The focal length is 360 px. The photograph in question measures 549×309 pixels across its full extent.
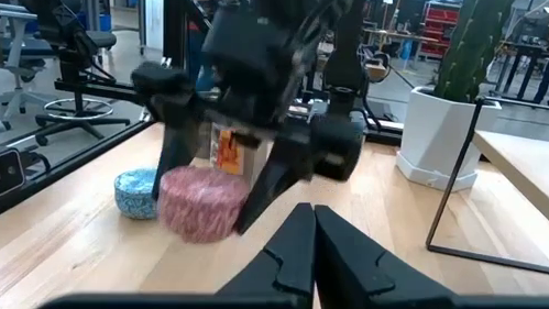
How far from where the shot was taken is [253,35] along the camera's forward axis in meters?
0.242

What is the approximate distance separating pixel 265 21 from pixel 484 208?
45.5cm

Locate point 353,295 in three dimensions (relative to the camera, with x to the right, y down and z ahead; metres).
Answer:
(0.015, 0.026, 0.065)

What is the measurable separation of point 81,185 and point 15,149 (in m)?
0.084

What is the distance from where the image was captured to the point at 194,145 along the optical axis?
30.2cm

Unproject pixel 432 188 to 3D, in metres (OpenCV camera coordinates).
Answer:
(0.253, 0.054, 0.560)

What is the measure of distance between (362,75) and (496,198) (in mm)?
312

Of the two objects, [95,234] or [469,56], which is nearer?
[95,234]

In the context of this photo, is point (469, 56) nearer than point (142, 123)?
Yes

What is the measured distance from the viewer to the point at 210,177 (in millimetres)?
260

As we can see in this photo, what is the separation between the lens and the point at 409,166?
1.916 ft

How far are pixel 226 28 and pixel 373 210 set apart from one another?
32.8 cm

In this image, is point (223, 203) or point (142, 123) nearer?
point (223, 203)

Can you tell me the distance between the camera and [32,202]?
1.331 feet

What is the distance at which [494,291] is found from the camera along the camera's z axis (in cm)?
35.0

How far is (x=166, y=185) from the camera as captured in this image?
241 mm

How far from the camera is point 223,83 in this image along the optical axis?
271mm
